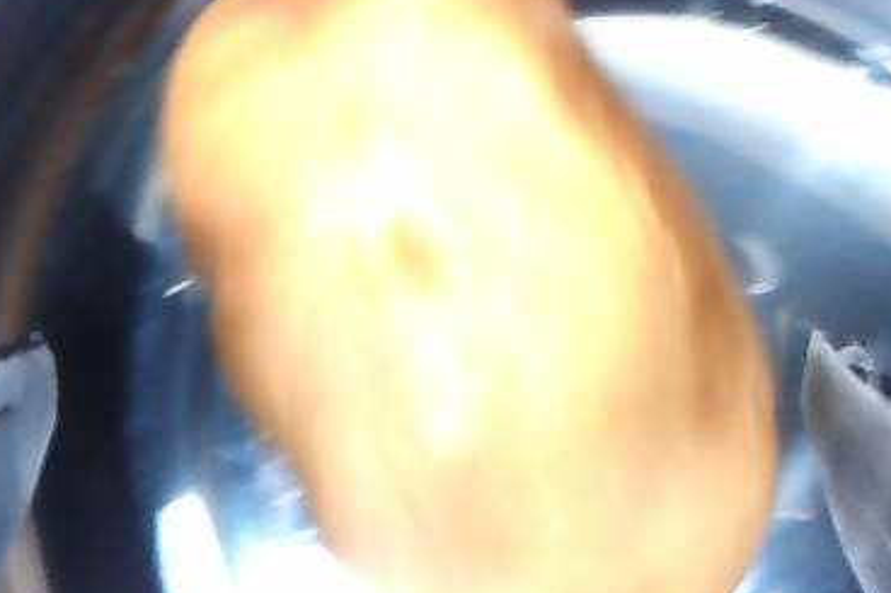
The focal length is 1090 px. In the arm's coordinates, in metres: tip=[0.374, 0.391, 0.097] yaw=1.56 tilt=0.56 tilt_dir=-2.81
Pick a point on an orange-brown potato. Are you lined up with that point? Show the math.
Orange-brown potato: at (458, 308)
Spot straight below the gripper: (451, 366)
Offset right in the image ≈ 0.010 m
Offset up in the image ≈ 0.007 m
Image right, in the arm's axes = (cos(yaw), sin(yaw)) = (cos(1.56), sin(1.56)) = (0.011, 1.000)
Image up, in the arm's axes = (-sin(yaw), cos(yaw)) = (-1.000, 0.011)
Move = offset right * image right + offset up * image up = 0.010 * (0.011, 1.000) + 0.007 * (-1.000, 0.011) = (-0.007, 0.010) m
Target = tip + move = (0.374, 0.391) + (-0.007, 0.010) = (0.367, 0.401) m
Length of the move = sqrt((-0.007)^2 + 0.010^2) = 0.012 m
Lined up (within 0.02 m)? 0.012 < 0.02, so yes
